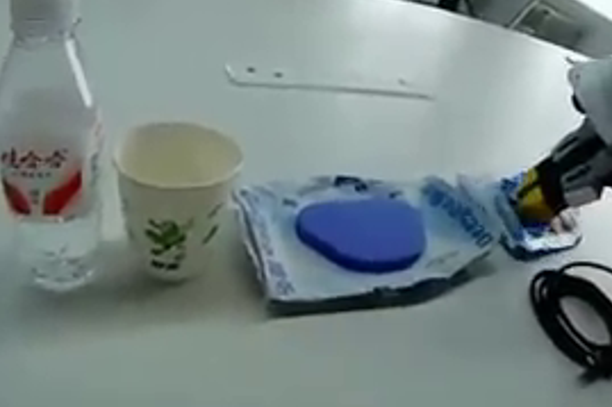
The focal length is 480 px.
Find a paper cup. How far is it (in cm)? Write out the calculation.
Pixel: (176, 167)
Endpoints: (145, 269), (188, 123)
Span in the image = √((188 - 145)² + (269 - 123)²) = 152 px
Real span ≈ 9.2 cm
Distance from the camera = focal length × real span / span in the image = 480 × 9.2 / 152 = 29.1 cm
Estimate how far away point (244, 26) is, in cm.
68.3
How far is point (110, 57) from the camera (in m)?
0.517
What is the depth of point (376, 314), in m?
0.309
